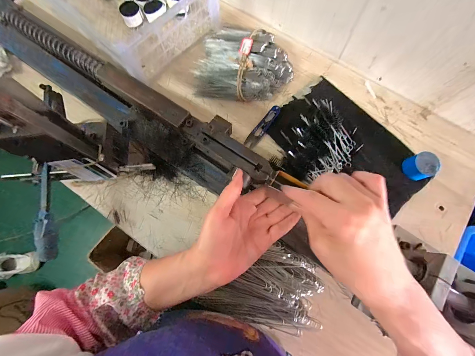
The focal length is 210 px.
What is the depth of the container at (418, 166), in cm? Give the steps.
Edge pixels: (401, 166), (440, 166)
Physical size: about 7.9 cm
Apparent size = 440 - 401 = 39 px
Depth = focal length * physical size / apparent size = 210 * 7.9 / 39 = 42.5 cm
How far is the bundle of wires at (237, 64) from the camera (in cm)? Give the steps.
Edge pixels: (193, 72), (294, 72)
Physical size: about 23.0 cm
Apparent size = 294 - 193 = 101 px
Depth = focal length * physical size / apparent size = 210 * 23.0 / 101 = 47.8 cm
